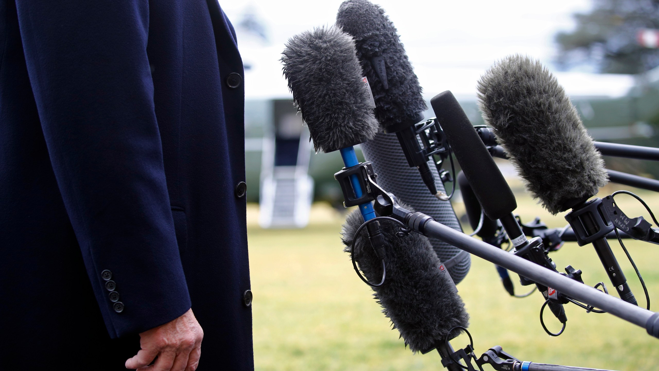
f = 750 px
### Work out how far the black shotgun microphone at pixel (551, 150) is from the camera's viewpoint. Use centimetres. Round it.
88 cm

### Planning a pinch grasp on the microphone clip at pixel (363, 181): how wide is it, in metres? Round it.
0.06 m

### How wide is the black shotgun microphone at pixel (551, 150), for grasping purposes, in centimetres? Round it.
9 cm

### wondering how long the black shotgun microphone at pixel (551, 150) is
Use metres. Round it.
0.33 m

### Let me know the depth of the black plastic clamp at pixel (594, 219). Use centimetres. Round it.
90 cm

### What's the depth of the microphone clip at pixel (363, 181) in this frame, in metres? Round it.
0.90 m

